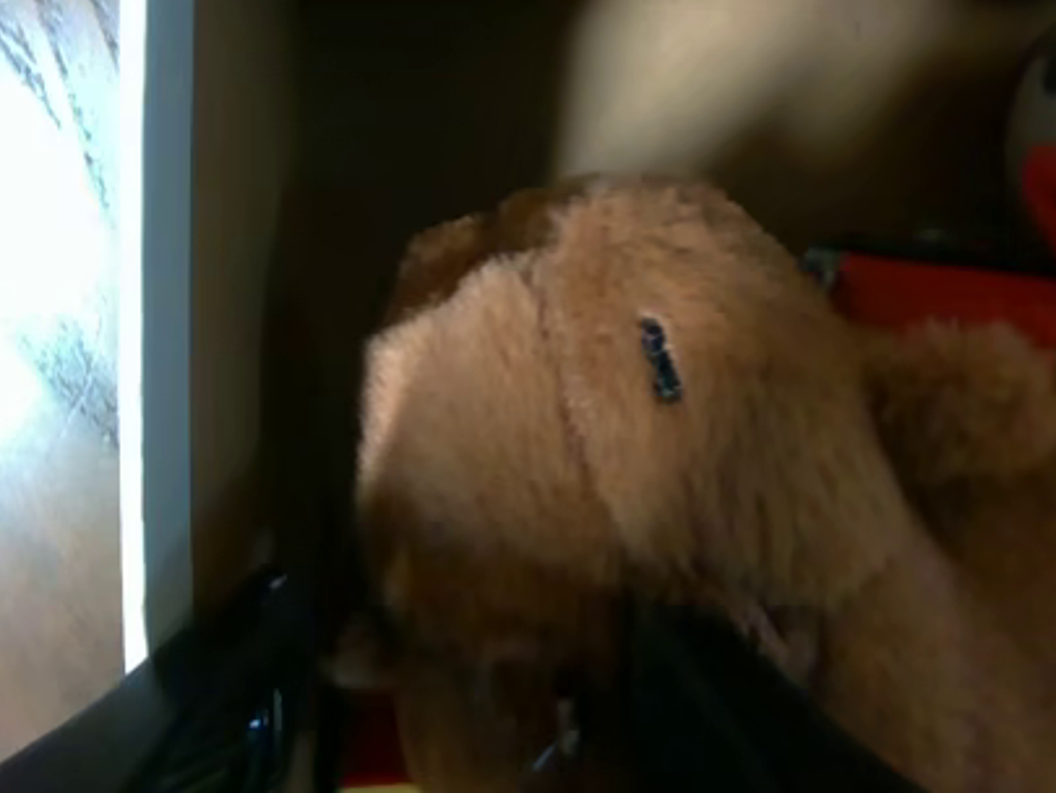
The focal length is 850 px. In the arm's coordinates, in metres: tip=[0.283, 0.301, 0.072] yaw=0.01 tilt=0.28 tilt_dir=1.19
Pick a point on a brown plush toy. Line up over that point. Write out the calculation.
Brown plush toy: at (939, 496)
Spot straight below the gripper: (465, 630)
Error right in the picture ≈ 0.049 m
Error up in the picture ≈ 0.018 m
Picture right, in the arm's axes = (cos(yaw), sin(yaw)) = (cos(0.01), sin(0.01)) = (1.000, 0.010)
Picture up, in the arm's axes = (-sin(yaw), cos(yaw)) = (-0.010, 1.000)
Move = error right · picture right + error up · picture up = 0.049 · (1.000, 0.010) + 0.018 · (-0.010, 1.000) = (0.049, 0.018) m
Goal = tip + move = (0.283, 0.301) + (0.049, 0.018) = (0.332, 0.319) m
Length of the move = √(0.049² + 0.018²) = 0.052 m
Lined up before the move (within 0.02 m)? 0.052 ≥ 0.02, so no
